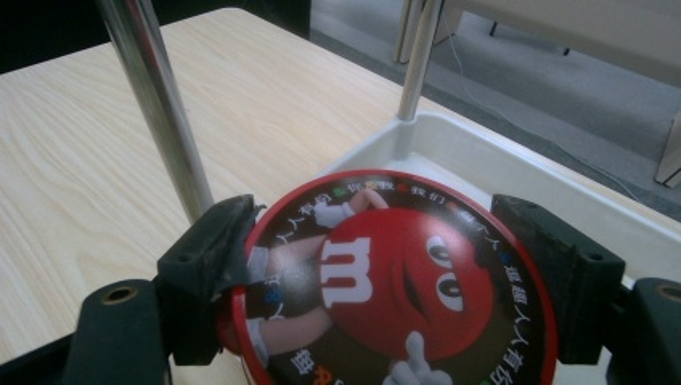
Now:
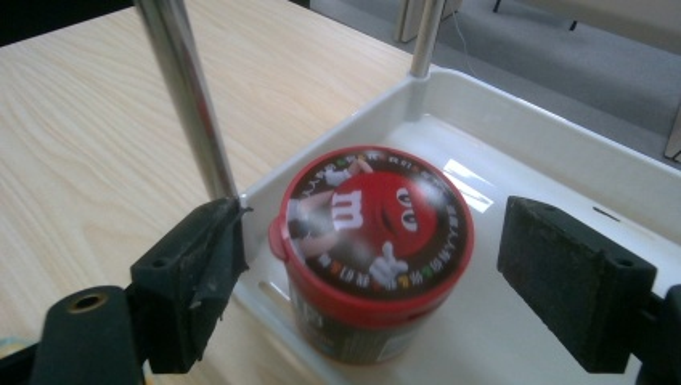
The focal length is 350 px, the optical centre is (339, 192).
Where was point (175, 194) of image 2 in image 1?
[169, 226]
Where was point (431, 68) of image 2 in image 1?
[418, 111]
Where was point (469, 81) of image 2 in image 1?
[454, 124]
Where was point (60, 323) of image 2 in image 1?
on the gripper
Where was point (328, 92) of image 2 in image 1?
[321, 124]
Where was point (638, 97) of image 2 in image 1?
[629, 122]
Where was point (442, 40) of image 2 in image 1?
[439, 63]
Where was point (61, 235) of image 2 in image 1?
[55, 265]
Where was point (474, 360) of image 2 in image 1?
out of view
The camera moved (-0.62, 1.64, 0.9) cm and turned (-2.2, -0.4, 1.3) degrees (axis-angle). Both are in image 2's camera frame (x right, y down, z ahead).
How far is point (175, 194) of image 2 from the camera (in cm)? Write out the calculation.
Match in image 1: (169, 226)
Lens distortion: small
Without the rotation = (169, 226) rotated by (2.2, 0.4, -1.3) degrees = (173, 216)
Disparity in y = 216 − 194 = 22 px
Pixels from centre = 216 − 192 = 24 px
Depth = (focal length × move down − pixels from centre × move ahead) / disparity = (350 × 1.64 − 24 × 0.9) / 22 = (574 − 21.6) / 22 = 552.4 / 22 = 25.1 cm
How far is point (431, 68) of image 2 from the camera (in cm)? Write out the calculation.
Match in image 1: (418, 111)
Lens distortion: small
Without the rotation = (418, 111) rotated by (2.2, 0.4, -1.3) degrees = (419, 95)
Disparity in y = 95 − 68 = 27 px
Pixels from centre = 95 − 192 = -97 px
Depth = (focal length × move down − pixels from centre × move ahead) / disparity = (350 × 1.64 − (-97) × 0.9) / 27 = (574 − (-87.3)) / 27 = 661.3 / 27 = 24.5 cm
